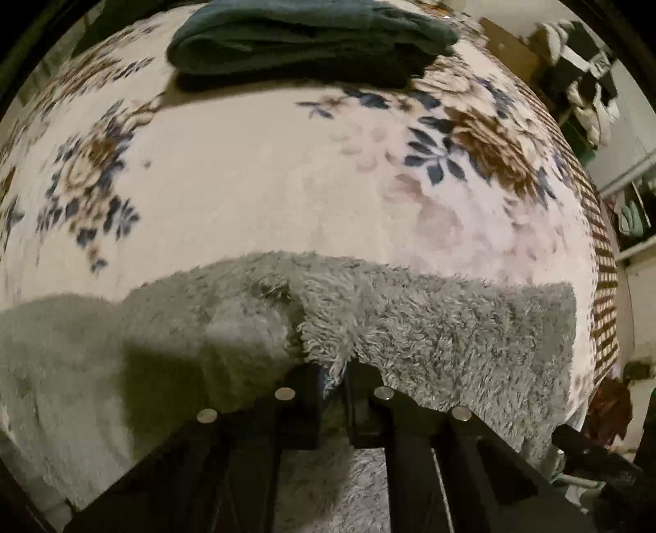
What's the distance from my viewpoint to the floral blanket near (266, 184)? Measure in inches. 6.7 inches
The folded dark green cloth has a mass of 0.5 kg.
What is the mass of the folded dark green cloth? 0.5 kg
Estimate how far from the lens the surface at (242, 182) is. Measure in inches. 6.7 inches
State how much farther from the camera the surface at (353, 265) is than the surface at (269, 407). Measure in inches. 3.2 inches
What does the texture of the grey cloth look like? It looks shaggy and fluffy, with long, soft fibres.
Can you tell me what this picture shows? A black gripper reaches over a shaggy grey cloth lying on a floral-covered surface that looks like a bed, with a folded dark green cloth farther back and some clutter off to the right.
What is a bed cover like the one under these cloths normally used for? Covering a bed
